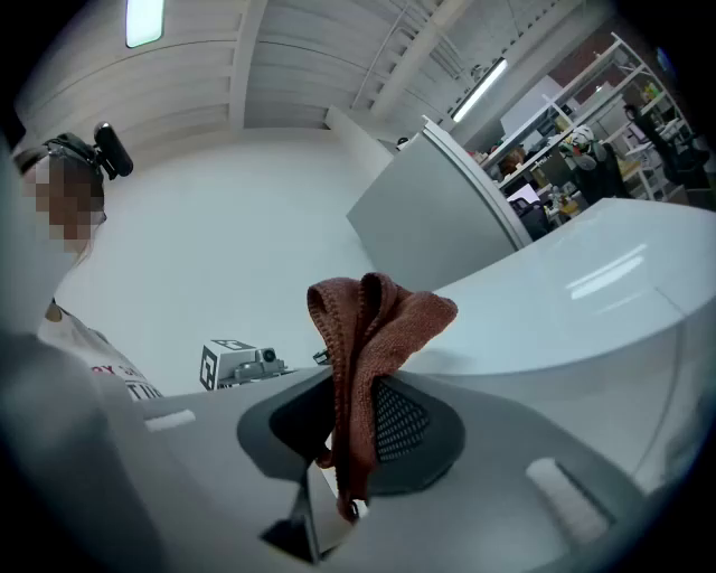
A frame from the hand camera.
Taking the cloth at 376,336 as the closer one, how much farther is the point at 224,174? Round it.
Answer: 67 centimetres.
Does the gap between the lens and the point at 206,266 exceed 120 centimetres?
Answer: No.
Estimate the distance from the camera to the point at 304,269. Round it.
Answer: 76 centimetres.
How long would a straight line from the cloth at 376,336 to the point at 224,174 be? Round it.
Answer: 126 centimetres.
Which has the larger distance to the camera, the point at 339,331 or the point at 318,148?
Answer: The point at 318,148.
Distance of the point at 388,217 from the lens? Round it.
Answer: 67 centimetres.
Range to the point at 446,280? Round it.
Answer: 59 centimetres.
